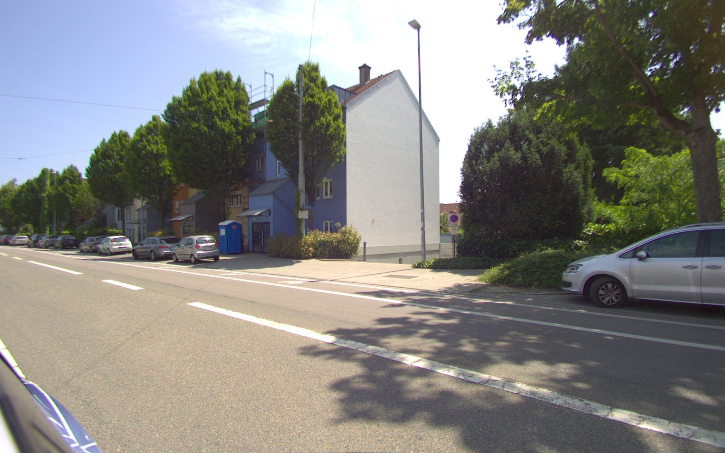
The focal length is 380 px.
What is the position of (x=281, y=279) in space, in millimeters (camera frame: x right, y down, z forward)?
(-2648, 1861, 13233)

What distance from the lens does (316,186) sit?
22.3 meters

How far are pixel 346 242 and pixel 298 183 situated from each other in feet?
14.7

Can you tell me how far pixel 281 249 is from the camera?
21712 millimetres

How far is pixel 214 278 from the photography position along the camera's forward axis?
1304 centimetres

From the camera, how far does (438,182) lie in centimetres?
3223

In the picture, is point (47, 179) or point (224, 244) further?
point (47, 179)

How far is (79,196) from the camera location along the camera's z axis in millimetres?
54662

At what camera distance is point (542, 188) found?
14262 millimetres

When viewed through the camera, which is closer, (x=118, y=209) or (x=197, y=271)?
(x=197, y=271)

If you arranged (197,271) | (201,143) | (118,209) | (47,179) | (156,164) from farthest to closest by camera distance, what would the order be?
(47,179), (118,209), (156,164), (201,143), (197,271)

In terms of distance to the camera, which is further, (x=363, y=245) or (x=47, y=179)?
(x=47, y=179)

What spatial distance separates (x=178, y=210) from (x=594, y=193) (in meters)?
38.4

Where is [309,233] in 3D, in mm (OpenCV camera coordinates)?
(-2848, 456, 22752)

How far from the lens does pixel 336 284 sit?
11769 millimetres

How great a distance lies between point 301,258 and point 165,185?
2142 cm

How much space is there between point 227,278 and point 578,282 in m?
10.9

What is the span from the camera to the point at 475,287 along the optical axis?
1067 centimetres

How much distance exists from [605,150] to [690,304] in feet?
71.1

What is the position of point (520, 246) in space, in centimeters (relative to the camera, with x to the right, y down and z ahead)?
(653, 83, 1503)

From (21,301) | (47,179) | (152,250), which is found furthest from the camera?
(47,179)

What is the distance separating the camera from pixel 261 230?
25.4 m

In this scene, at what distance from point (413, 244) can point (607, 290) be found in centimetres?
2151
